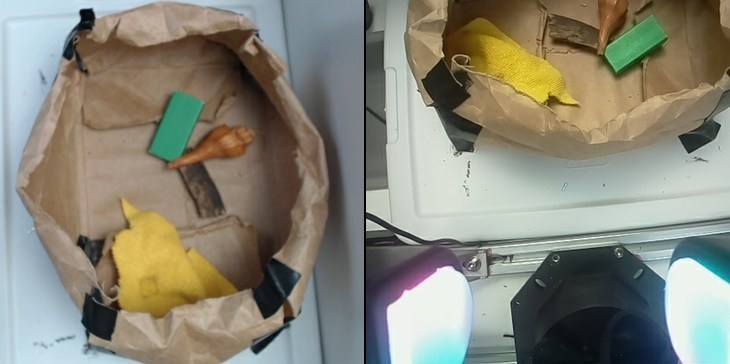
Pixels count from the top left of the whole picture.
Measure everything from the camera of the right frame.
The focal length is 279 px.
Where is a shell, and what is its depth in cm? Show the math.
Location: (611, 6)
Endpoints: (598, 17), (624, 17)
Size in the image = 624 - 598 = 26 px
True size: about 2.5 cm
Distance = focal length * true size / size in the image = 279 * 2.5 / 26 = 26.8 cm
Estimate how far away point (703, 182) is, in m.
0.27
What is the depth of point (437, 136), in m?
0.28
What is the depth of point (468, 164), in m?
0.28
